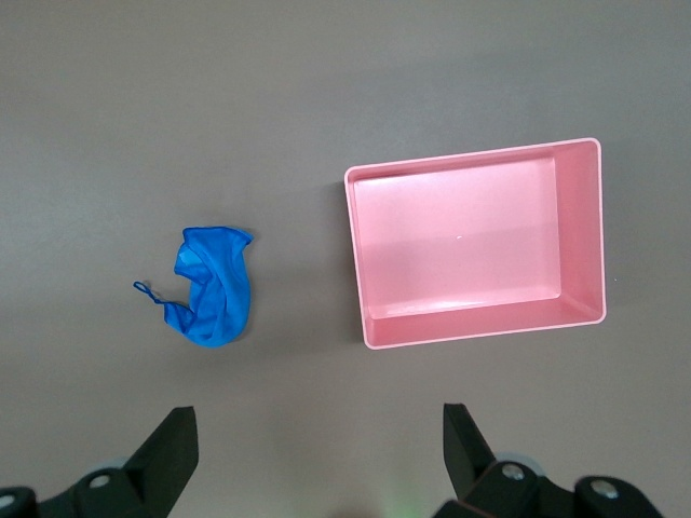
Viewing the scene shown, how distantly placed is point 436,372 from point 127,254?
0.521 m

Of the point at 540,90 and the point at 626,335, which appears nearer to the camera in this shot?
the point at 540,90

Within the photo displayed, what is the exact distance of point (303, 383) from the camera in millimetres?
676

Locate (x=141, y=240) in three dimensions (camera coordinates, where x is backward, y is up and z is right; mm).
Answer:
(-645, 32, -320)

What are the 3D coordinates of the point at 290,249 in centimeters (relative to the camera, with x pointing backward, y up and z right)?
(-64.3, 1.7, -8.8)

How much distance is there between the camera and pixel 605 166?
61.0 centimetres

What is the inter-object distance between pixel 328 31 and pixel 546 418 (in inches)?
26.96

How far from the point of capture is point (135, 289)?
2.159 feet

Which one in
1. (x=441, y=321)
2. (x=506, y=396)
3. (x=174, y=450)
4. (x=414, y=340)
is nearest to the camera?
(x=174, y=450)

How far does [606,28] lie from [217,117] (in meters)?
0.566

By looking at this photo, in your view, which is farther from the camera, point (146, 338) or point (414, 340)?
point (146, 338)

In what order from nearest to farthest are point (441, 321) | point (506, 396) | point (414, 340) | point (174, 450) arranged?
point (174, 450), point (414, 340), point (441, 321), point (506, 396)

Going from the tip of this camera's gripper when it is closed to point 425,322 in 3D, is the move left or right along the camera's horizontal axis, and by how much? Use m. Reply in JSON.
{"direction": "right", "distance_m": 0.126}

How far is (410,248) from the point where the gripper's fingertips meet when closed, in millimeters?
487

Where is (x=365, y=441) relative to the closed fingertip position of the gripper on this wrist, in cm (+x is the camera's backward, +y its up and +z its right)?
(-52.6, -24.1, 3.9)

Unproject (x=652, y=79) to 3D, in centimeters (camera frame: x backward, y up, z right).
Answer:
(-58.9, 25.9, 43.3)

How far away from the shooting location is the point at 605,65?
0.588m

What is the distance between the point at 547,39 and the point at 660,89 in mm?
177

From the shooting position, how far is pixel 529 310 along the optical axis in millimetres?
613

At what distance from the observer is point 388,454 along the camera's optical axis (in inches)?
27.24

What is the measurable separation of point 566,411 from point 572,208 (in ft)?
1.096

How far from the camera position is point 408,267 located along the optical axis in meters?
0.638

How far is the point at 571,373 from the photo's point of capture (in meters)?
0.662

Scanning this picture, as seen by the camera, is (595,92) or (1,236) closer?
(595,92)

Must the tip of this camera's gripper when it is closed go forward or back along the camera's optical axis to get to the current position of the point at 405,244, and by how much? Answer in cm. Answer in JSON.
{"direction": "forward", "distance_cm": 46.9}

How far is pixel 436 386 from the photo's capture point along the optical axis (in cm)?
67.0

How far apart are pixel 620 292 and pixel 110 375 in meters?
0.823
